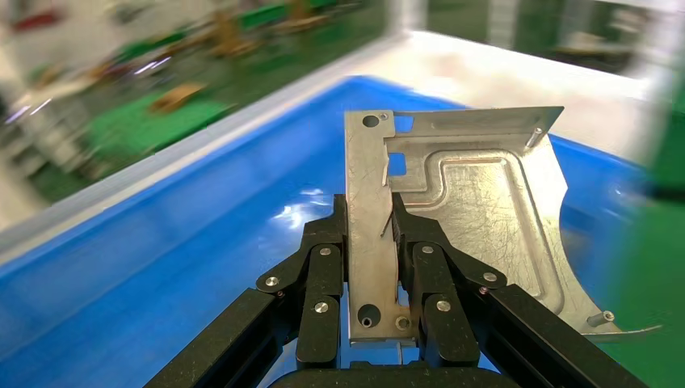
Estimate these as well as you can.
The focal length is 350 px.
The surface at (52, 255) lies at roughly 15.0 in from the camera.
